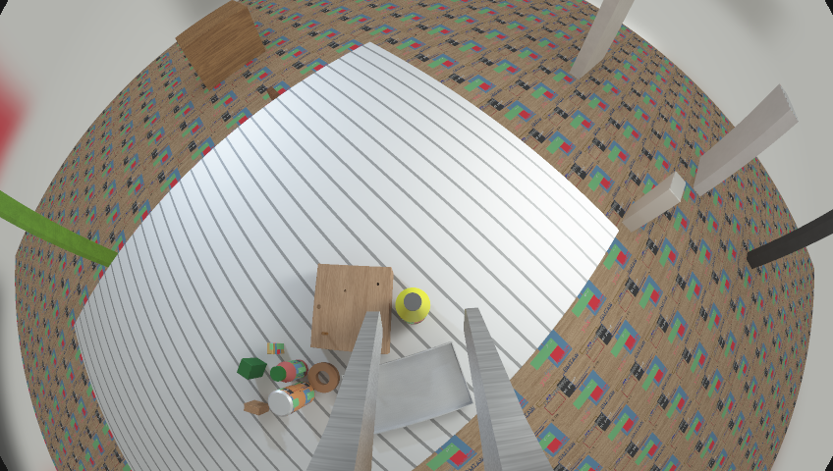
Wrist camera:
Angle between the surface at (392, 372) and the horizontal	0 deg
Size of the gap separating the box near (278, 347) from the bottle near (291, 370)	0.029m
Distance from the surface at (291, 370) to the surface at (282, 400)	0.071m
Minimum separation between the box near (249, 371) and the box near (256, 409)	0.064m
